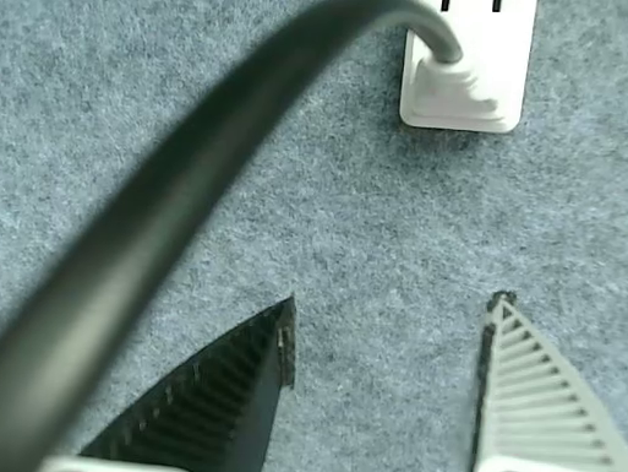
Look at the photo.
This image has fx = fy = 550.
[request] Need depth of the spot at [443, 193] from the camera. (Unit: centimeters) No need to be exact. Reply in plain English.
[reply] The camera sees the spot at [443, 193] at a depth of 16cm.
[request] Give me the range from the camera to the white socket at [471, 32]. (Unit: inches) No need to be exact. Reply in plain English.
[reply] The white socket at [471, 32] sits 5in from the camera.
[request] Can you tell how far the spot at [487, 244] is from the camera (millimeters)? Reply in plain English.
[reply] Seen from the camera, the spot at [487, 244] lies at a depth of 159mm.
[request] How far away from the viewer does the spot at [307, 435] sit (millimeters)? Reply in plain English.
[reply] The camera is separated from the spot at [307, 435] by 184mm.
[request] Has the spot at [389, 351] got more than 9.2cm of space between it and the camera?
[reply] yes
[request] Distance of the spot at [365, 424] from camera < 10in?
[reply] yes
